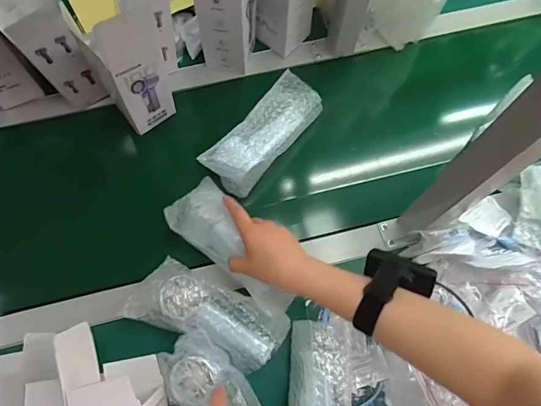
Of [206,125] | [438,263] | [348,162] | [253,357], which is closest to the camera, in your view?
[253,357]

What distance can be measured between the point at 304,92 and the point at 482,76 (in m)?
0.629

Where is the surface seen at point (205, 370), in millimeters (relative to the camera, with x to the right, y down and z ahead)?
(-74, 191, 445)

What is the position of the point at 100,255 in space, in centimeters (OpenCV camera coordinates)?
(-47.7, 14.6, 107.9)

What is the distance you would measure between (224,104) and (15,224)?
2.061 ft

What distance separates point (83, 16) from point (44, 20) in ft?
0.661

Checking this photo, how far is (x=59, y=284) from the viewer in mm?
1039

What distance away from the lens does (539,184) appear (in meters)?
0.546

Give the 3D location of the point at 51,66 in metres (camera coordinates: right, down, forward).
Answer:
(-0.306, -0.191, 0.535)

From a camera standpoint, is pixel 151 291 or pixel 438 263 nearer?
pixel 151 291

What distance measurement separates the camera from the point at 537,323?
0.482 meters

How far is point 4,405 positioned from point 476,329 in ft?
1.791

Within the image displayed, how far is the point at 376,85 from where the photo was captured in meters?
0.838

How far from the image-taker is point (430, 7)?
626mm

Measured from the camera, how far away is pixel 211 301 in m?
0.478

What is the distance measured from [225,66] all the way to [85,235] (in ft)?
2.188

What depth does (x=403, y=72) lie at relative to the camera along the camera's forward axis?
0.794 metres

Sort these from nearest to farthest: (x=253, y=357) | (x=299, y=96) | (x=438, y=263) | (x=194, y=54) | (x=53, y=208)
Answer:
1. (x=253, y=357)
2. (x=438, y=263)
3. (x=299, y=96)
4. (x=194, y=54)
5. (x=53, y=208)

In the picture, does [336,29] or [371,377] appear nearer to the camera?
[371,377]

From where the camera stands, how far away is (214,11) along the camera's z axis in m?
0.553

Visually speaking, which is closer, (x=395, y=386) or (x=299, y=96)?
(x=395, y=386)

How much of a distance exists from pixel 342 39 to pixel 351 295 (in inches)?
17.44

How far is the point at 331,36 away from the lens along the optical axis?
66.4 cm
